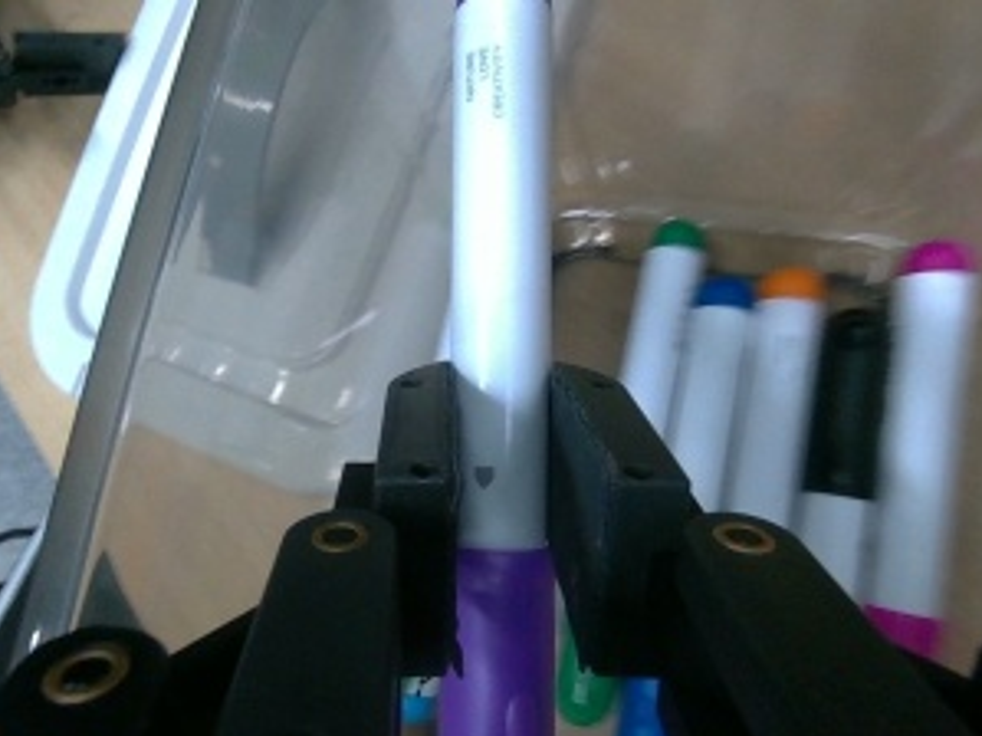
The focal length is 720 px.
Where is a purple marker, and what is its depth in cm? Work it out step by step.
Position in the image: (934, 284)
Endpoints: (883, 443), (958, 450)
Size in pixels = √((958 − 883)² + (450 − 443)²) = 75 px
Physical size ≈ 1.7 cm
Distance = focal length × physical size / size in pixels = 720 × 1.7 / 75 = 16.3 cm
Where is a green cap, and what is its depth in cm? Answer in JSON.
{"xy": [678, 234], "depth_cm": 19.4}
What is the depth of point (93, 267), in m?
0.277
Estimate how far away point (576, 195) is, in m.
0.222
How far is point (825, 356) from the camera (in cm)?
17.7
